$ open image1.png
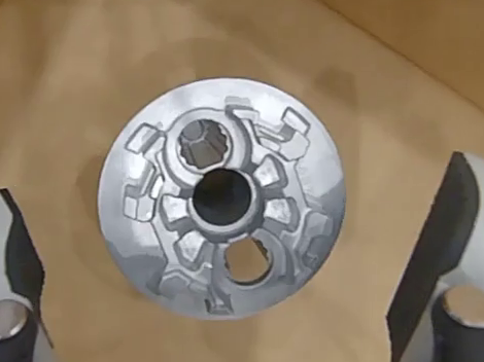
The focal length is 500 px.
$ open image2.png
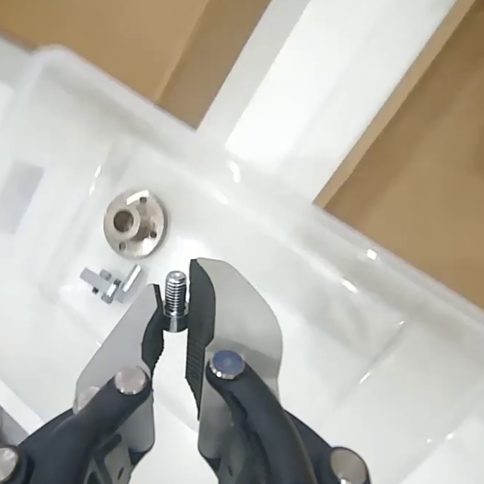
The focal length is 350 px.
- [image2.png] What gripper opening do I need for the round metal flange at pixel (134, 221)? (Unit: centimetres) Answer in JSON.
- {"estimate_cm": 5}
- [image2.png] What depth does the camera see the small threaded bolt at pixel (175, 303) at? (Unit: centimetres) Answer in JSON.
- {"estimate_cm": 12}
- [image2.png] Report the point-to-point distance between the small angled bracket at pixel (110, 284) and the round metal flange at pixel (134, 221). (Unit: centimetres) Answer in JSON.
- {"estimate_cm": 6}
